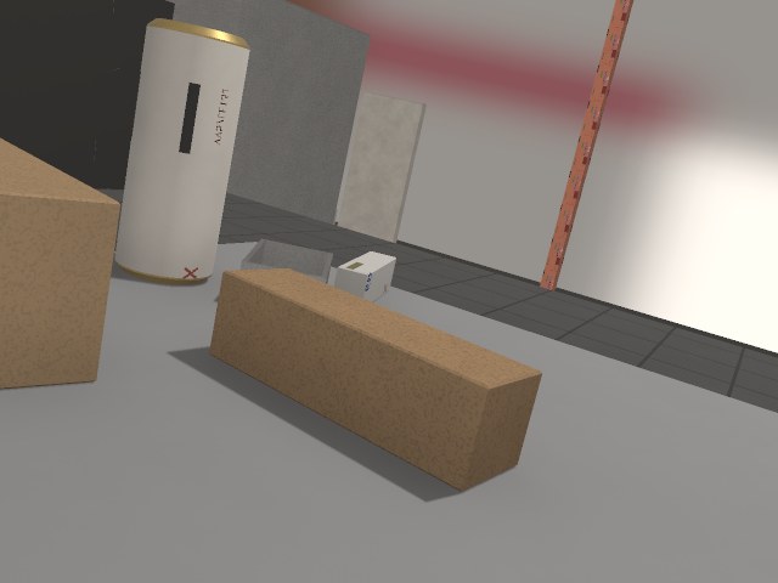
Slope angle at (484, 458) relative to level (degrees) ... 90
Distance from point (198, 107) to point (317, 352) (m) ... 0.17
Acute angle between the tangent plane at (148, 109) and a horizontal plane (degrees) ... 90
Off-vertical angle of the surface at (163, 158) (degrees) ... 0
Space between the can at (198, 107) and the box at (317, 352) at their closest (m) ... 0.09
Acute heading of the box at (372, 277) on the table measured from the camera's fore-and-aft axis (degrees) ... 11
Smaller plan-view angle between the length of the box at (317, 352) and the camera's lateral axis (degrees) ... 38
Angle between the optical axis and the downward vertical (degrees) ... 77
